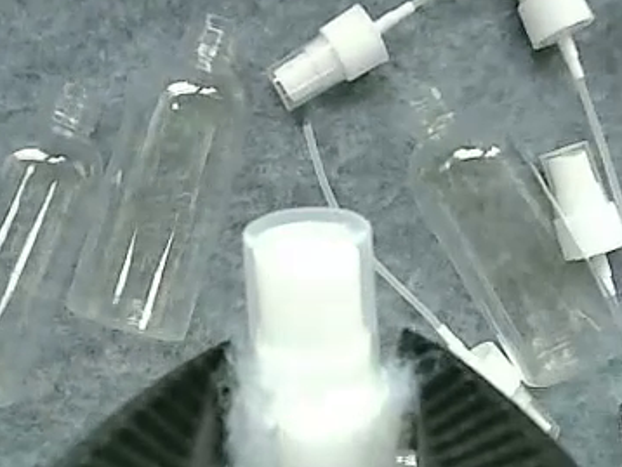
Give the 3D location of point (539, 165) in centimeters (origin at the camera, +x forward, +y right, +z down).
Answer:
(30.1, 8.7, -2.6)

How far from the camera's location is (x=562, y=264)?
0.987ft

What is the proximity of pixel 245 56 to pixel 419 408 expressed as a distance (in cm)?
20.9

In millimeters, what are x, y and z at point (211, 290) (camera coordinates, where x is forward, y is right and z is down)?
(294, -38, 22)

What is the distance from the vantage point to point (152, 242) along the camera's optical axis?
0.293 m

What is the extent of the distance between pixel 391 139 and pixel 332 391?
0.197 metres

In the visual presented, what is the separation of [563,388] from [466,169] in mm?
91

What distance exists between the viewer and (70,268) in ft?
0.954

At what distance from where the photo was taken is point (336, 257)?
111mm

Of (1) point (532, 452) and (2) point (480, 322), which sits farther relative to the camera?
(2) point (480, 322)

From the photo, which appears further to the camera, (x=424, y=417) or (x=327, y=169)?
(x=327, y=169)

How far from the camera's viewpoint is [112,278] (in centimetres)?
29.2

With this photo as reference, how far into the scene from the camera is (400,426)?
0.114m

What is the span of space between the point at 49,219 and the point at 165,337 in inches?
2.43

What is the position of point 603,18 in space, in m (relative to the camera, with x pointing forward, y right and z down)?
(0.302, 0.111, -0.082)

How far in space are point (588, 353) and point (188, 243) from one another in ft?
0.517

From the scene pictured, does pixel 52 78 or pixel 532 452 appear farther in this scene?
pixel 52 78

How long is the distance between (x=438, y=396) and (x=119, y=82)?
0.216m

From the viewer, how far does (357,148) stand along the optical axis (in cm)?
29.8

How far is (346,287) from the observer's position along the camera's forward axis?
0.111 m

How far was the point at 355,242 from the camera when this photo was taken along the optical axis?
11.3 cm
